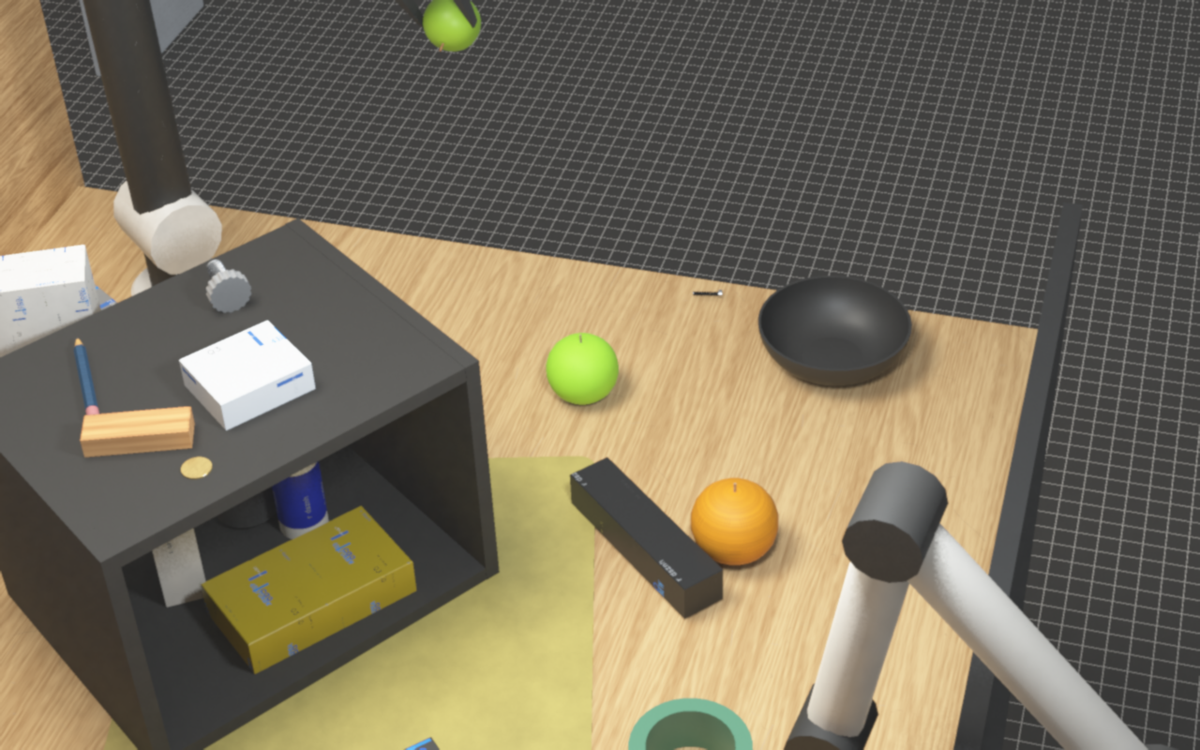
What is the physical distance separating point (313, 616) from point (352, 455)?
0.840 feet

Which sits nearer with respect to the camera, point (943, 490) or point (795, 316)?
point (943, 490)

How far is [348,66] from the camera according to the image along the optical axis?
13.688 ft

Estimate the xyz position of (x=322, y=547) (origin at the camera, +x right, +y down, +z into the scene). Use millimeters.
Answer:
(-259, 161, 1848)

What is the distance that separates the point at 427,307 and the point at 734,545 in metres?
0.541

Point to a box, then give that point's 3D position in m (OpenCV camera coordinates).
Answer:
(308,589), at (-0.266, 0.195, 1.807)

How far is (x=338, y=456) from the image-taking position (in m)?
2.004

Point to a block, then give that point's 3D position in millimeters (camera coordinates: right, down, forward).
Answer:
[137,431], at (-382, 47, 1635)

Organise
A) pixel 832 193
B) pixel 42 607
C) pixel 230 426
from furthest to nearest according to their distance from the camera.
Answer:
1. pixel 832 193
2. pixel 42 607
3. pixel 230 426

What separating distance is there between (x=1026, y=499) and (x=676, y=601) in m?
0.337

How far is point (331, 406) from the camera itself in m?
1.684

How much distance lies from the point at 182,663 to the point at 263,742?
0.117 m

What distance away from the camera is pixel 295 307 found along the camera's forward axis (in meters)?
1.790

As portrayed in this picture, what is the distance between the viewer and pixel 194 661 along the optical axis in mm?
1797

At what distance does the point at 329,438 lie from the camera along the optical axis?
1.652m

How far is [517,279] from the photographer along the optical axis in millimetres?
2249

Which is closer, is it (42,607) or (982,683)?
(982,683)

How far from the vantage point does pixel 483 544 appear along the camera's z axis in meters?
1.854

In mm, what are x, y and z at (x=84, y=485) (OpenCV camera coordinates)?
(-421, 90, 1618)
